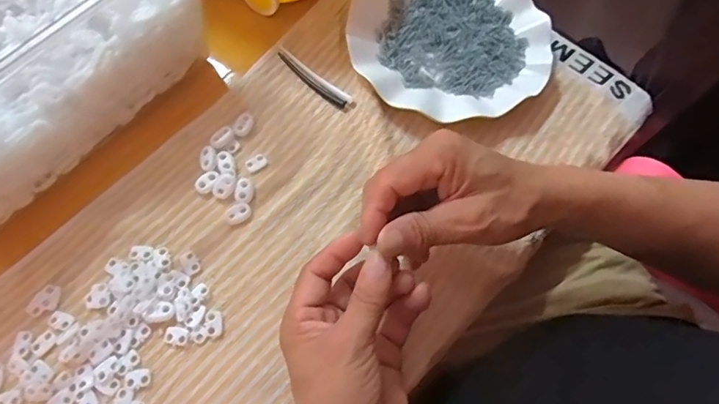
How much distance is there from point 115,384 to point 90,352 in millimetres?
30

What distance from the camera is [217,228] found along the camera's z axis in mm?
377

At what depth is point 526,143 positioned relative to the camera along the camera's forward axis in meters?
0.43

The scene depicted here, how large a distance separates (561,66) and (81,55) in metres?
0.41

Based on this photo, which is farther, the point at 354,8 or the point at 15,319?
the point at 354,8

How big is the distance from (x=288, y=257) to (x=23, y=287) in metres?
0.20

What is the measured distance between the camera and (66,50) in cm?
33.8

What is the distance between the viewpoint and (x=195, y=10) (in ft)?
1.21

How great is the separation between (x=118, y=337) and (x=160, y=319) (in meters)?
0.03

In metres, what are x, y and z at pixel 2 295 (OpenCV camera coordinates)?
(-0.273, 0.071, 0.350)

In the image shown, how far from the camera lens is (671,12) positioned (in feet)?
4.83

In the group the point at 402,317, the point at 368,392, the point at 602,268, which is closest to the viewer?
the point at 368,392

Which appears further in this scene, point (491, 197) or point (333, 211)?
point (333, 211)

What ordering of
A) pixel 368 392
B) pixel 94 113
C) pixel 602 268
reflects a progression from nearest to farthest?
pixel 368 392, pixel 94 113, pixel 602 268

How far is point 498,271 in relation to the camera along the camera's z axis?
0.38 m

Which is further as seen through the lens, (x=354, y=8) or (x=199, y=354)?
(x=354, y=8)

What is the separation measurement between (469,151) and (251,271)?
191 millimetres

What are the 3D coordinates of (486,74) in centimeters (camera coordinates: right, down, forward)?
(11.4, -11.6, 43.5)

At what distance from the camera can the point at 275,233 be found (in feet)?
1.25

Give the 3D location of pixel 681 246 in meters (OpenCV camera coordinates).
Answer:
(0.224, 0.031, 0.341)

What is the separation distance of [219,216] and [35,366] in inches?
6.58

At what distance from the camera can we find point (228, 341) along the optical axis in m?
0.35

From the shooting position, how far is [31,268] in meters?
0.36
